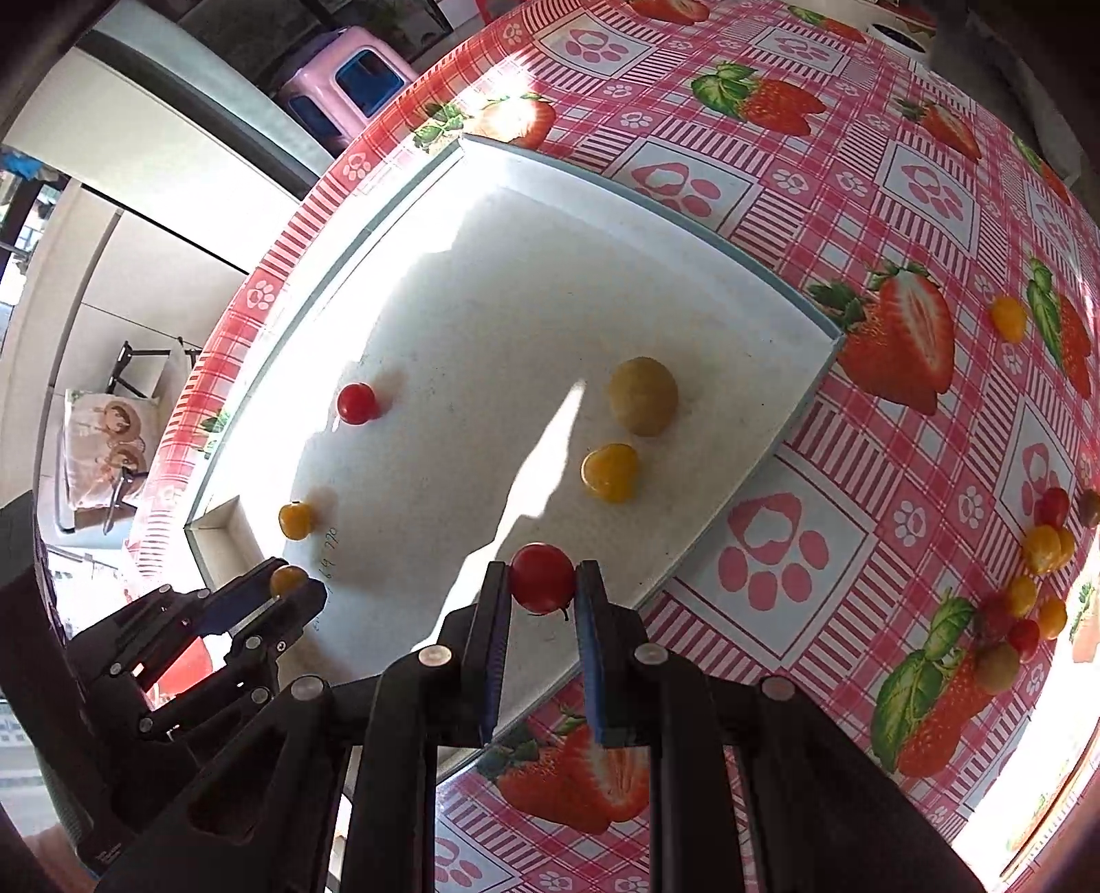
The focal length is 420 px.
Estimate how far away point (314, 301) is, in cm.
18.7
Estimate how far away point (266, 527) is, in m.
0.21
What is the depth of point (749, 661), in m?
0.14
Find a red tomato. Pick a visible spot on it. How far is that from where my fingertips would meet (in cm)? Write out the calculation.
Where the fingertips would meet: pixel (542, 585), depth ≈ 12.9 cm
Red tomato: pixel (542, 578), depth ≈ 12.0 cm
Forward = object depth − fingertip depth = 12.0 − 12.9 = -0.9 cm
Right of the fingertips ≈ 0.0 cm
Down from the fingertips ≈ -0.5 cm
Straight-line distance = √(forward² + right² + down²) = √((-0.9)² + 0.0² + (-0.5)²) = 1.0 cm
